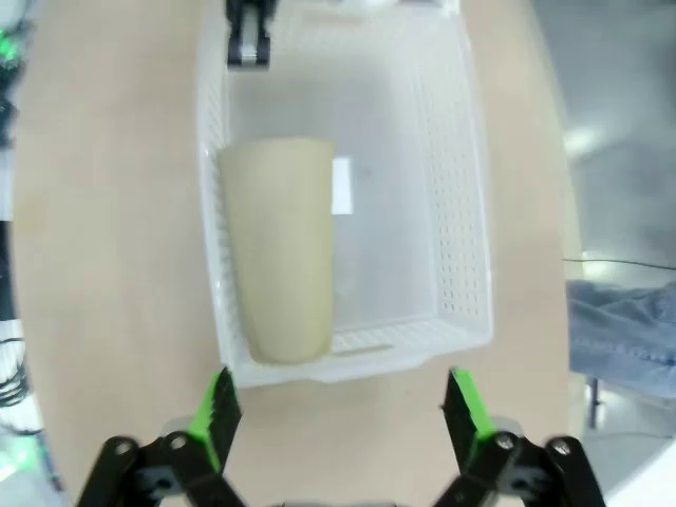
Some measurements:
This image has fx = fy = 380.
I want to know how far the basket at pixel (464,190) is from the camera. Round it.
Along the camera's viewing axis, the basket at pixel (464,190) is 12 inches out.

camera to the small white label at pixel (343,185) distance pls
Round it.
The camera is separated from the small white label at pixel (343,185) by 14 inches.

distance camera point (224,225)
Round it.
The range from the camera to point (224,225) is 10 inches.

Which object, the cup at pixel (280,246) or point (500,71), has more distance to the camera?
Between the cup at pixel (280,246) and point (500,71), the more distant from the lens is point (500,71).

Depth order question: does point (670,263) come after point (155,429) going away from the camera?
Yes

